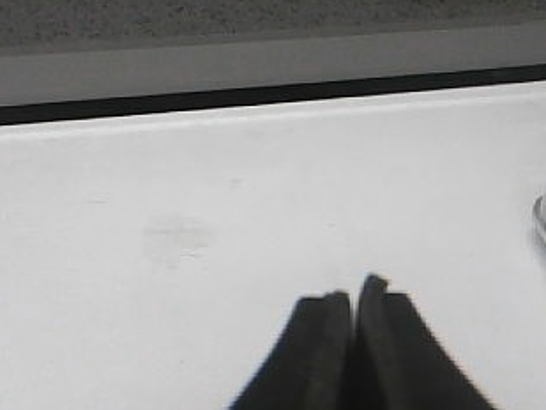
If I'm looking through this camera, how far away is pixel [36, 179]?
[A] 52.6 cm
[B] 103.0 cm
A
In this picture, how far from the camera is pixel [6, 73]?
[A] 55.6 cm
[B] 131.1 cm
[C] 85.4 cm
A
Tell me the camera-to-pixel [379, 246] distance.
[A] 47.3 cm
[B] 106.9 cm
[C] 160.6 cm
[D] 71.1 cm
A
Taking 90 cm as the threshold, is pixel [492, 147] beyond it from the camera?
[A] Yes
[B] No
B
